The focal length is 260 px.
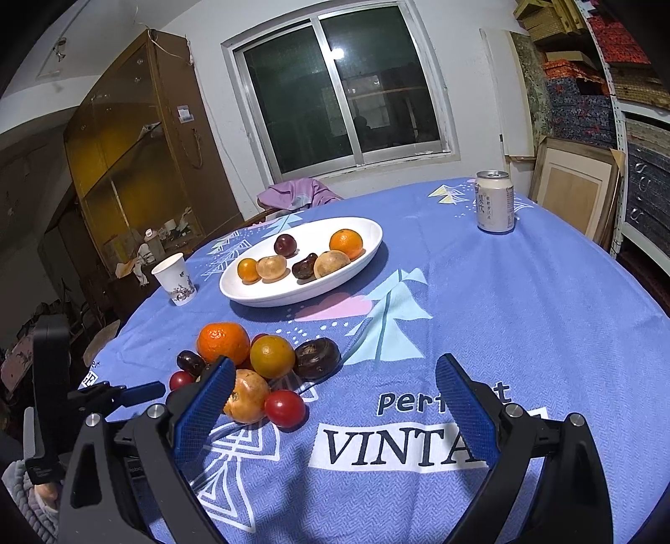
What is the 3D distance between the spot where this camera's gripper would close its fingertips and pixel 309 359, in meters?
0.09

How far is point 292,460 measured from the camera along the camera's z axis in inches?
5.89

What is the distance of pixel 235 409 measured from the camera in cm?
17.3

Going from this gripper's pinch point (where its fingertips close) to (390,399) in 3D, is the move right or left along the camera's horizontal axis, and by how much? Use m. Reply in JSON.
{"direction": "right", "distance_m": 0.039}

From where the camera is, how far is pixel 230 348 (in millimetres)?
193

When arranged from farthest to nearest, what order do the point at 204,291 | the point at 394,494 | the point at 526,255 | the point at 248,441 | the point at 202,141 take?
the point at 202,141 > the point at 204,291 > the point at 526,255 > the point at 248,441 > the point at 394,494

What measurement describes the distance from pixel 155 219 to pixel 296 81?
1.39 meters

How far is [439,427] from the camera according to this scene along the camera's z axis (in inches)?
5.72

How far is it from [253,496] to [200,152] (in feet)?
5.10

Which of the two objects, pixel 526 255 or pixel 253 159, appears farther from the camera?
pixel 253 159

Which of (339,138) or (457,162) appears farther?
(339,138)

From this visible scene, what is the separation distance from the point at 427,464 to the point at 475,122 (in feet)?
5.15

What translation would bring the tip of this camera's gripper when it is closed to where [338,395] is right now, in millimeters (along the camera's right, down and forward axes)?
(0, 51, 64)

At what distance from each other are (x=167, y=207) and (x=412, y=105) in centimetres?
175.0

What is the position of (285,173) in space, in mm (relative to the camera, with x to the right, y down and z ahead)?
(-338, -738, 1566)

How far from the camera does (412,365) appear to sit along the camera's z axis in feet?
0.65

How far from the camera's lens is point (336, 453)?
0.495 ft

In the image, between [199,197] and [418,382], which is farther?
[199,197]

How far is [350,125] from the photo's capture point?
1313mm

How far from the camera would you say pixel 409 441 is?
5.58 inches

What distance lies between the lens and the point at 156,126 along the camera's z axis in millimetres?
933

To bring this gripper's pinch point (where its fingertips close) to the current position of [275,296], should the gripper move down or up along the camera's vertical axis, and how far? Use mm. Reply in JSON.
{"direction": "up", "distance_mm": 24}

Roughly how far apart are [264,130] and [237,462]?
5.657 ft

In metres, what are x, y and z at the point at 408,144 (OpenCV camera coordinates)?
(0.433, -0.854, 1.345)

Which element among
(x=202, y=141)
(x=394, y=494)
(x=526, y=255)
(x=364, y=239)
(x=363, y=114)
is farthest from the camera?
(x=363, y=114)

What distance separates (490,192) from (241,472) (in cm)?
43.5

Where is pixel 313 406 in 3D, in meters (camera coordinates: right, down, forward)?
(-0.019, 0.096, 0.189)
